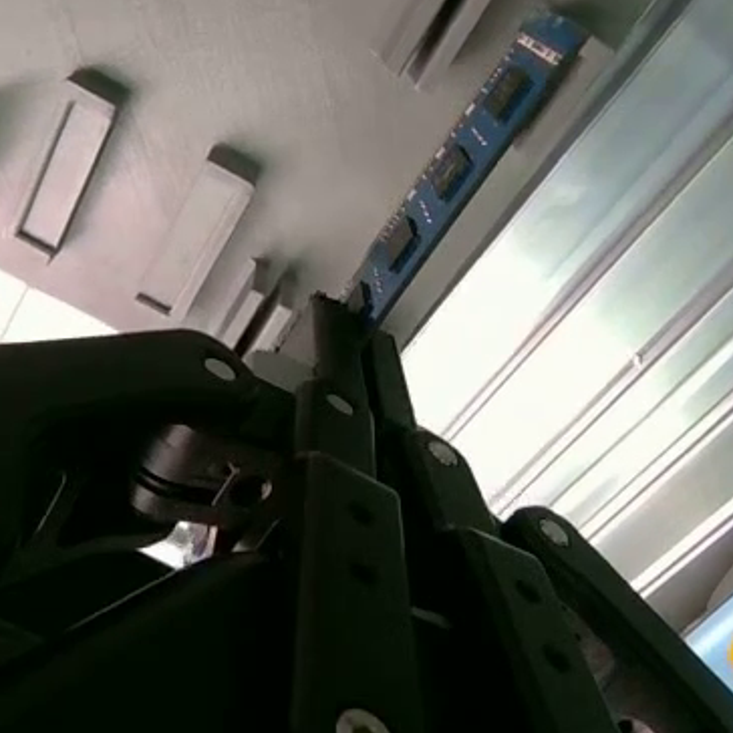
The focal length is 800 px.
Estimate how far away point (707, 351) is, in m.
0.287
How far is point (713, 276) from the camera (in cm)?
27.2
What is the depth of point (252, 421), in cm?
11.8
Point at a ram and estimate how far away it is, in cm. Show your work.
Location: (470, 148)
Edge pixels: (367, 307), (566, 18)
Size in pixels = sqrt((566 - 367)^2 + (307 - 18)^2) = 351 px
Physical size: about 6.6 cm
Distance from the camera = focal length * physical size / size in pixels = 800 * 6.6 / 351 = 15.0 cm
